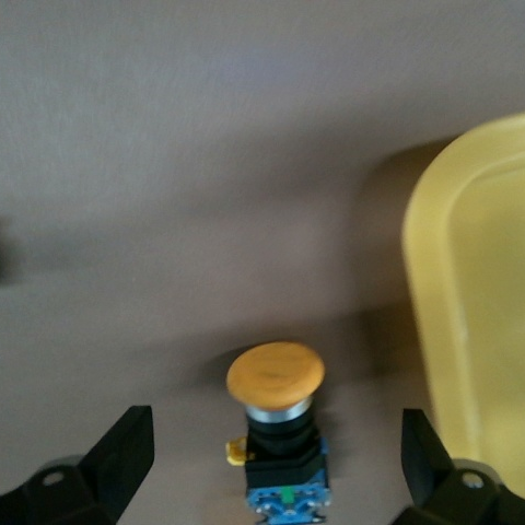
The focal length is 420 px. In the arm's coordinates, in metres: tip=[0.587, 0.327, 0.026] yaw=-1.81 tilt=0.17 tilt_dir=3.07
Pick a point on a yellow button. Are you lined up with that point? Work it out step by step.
Yellow button: pixel (278, 422)
Spot straight below the gripper: (282, 415)
Gap right in the picture: about -0.001 m
Gap up in the picture: about -0.003 m
Picture right, in the arm's axes = (cos(yaw), sin(yaw)) = (cos(-1.81), sin(-1.81)) = (-0.237, -0.972)
Picture up, in the arm's axes = (-sin(yaw), cos(yaw)) = (0.972, -0.237)
Move = gap right * picture right + gap up * picture up = -0.001 * (-0.237, -0.972) + (-0.003) * (0.972, -0.237) = (-0.003, 0.002) m
New position = tip + move = (0.587, 0.327) + (-0.003, 0.002) = (0.584, 0.329) m
Length of the move = sqrt((-0.003)^2 + 0.002^2) = 0.004 m
Lined up (within 0.02 m)? 0.004 < 0.02, so yes
